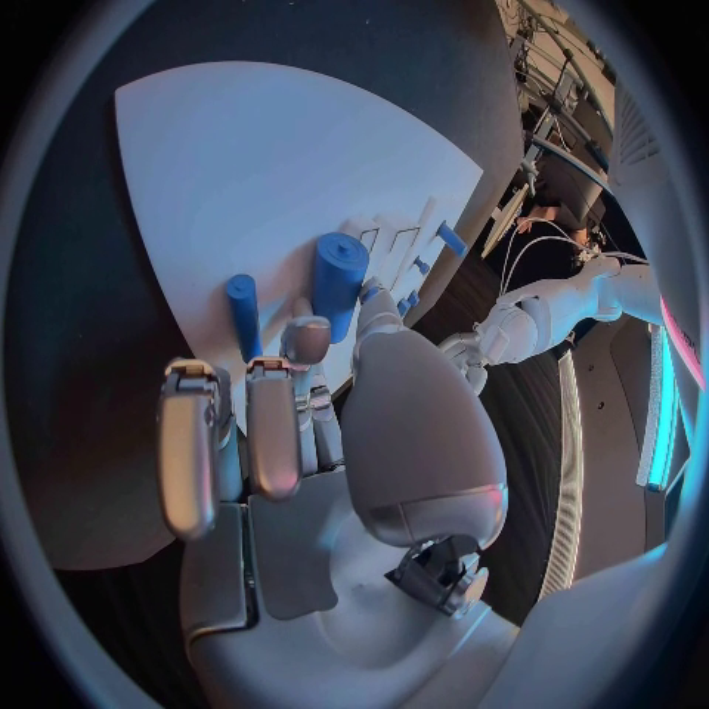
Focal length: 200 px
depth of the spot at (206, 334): 9.2 cm
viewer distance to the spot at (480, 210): 36.7 cm
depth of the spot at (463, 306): 150.0 cm
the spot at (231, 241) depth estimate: 7.4 cm
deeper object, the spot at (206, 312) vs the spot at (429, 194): the spot at (429, 194)
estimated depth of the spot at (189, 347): 8.8 cm
